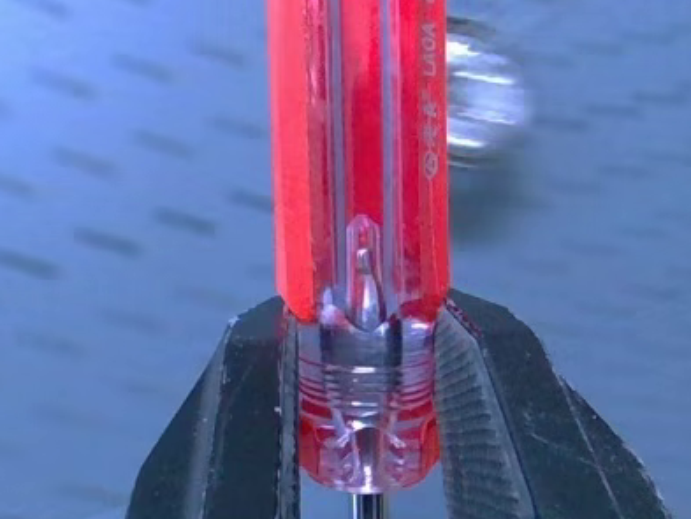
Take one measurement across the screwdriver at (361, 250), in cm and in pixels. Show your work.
Physical span ≈ 2.4 cm
Opposite edges: (276, 252), (446, 249)
Apparent span = √((446 − 276)² + (252 − 249)²) = 170 px
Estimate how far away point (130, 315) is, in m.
0.227
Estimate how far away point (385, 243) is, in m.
0.093
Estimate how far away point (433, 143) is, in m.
0.093
